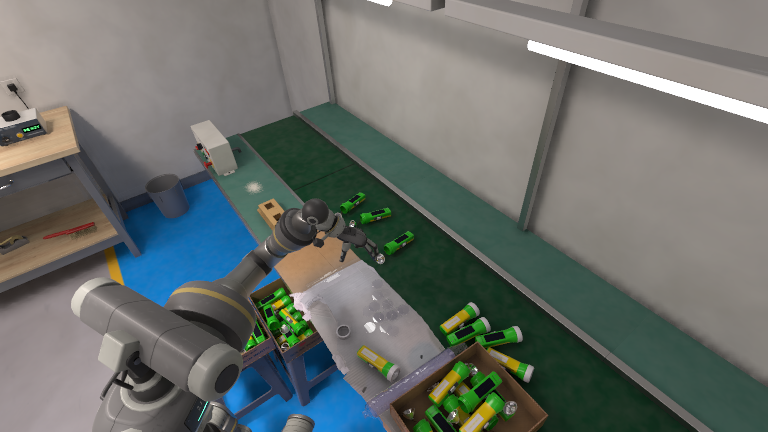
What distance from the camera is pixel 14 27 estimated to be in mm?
2211

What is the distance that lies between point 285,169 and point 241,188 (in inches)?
9.99

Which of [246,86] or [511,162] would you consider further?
[246,86]

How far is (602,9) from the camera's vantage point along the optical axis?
1.09m

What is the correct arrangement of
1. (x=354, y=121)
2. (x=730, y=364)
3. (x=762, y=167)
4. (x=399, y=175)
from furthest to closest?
(x=354, y=121) > (x=399, y=175) > (x=730, y=364) > (x=762, y=167)

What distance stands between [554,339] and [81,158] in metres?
3.06

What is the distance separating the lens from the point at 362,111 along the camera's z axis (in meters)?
2.47

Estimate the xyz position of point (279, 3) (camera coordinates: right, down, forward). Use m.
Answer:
(-0.745, -1.515, 2.773)

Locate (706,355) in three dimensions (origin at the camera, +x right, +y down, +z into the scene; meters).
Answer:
(1.020, 0.441, 1.230)

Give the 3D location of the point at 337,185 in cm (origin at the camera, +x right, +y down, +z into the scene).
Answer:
(-23.8, -15.6, 198.8)

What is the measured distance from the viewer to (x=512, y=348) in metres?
1.28

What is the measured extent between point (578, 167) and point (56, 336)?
2.89m

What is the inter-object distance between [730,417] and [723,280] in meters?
0.38

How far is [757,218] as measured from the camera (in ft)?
3.30

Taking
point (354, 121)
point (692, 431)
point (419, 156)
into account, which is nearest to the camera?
point (692, 431)

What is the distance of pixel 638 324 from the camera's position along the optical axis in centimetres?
132.2

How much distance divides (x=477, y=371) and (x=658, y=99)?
940 mm

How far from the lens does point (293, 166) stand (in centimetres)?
213.6

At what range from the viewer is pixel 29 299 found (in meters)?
2.50

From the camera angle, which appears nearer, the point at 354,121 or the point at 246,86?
the point at 354,121

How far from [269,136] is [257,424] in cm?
158.1

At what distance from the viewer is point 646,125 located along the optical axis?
112.9 centimetres

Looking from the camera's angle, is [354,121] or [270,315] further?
[354,121]
